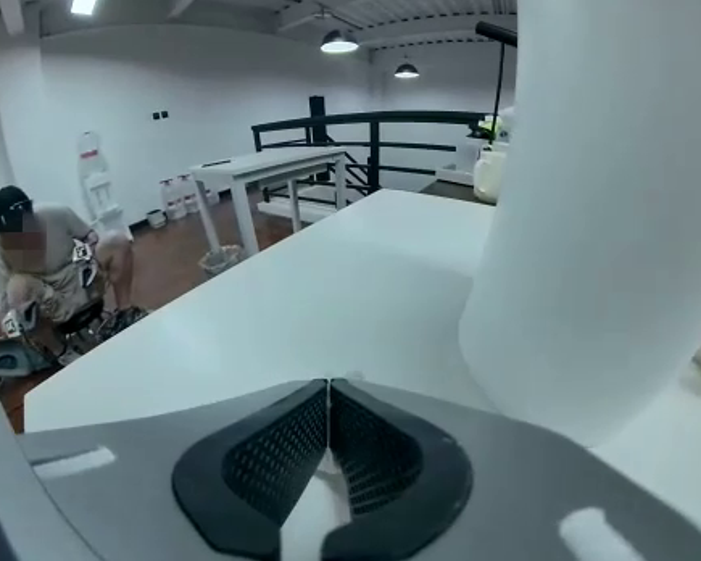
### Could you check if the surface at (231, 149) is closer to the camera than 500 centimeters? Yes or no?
Yes.

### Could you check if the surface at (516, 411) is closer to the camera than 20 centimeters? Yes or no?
Yes.

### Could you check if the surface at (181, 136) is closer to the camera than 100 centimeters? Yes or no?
No.

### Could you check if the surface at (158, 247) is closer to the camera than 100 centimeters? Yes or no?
No.

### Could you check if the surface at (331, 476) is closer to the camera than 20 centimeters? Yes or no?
Yes.

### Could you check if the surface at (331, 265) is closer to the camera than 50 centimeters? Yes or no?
Yes.

